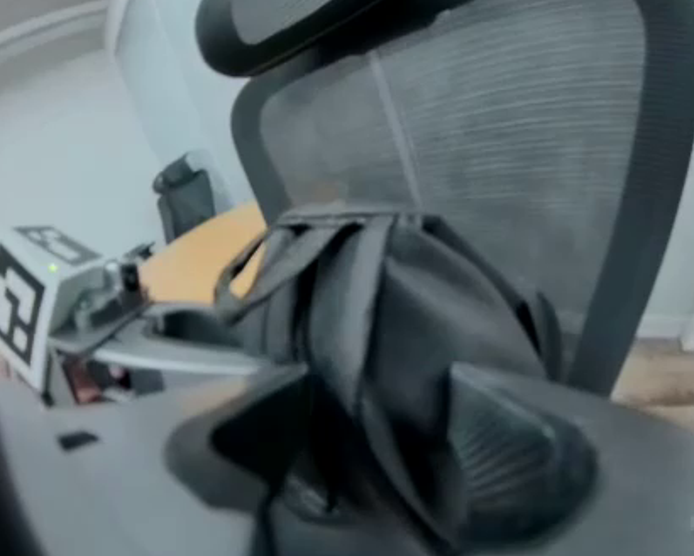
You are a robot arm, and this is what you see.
How much more depth does the spot at pixel [163, 234] have than the spot at pixel [187, 278] (m)?
~1.562 meters
I need to know: is the spot at pixel [190, 229] over 2 meters from the camera?
no
Next, the distance between the backrest at [537, 92] and the spot at pixel [545, 134]. Give it in m.
~0.034 meters
which of the backrest at [537, 92] and the spot at pixel [567, 263] does the camera see from farther away
the spot at pixel [567, 263]
depth check: the spot at pixel [545, 134] vs the spot at pixel [535, 199], which is farther
the spot at pixel [535, 199]
the depth at the spot at pixel [302, 70] (m)?
~0.244 meters
